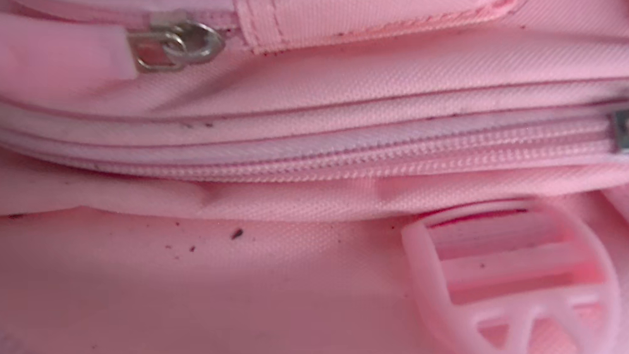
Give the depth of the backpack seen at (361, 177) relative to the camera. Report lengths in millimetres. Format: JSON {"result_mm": 96}
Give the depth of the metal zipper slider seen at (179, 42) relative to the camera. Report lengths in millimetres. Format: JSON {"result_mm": 94}
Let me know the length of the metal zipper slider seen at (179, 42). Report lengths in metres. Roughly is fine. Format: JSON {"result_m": 0.02}
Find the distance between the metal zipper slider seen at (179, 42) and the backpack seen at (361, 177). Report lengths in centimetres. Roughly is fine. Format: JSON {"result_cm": 5}
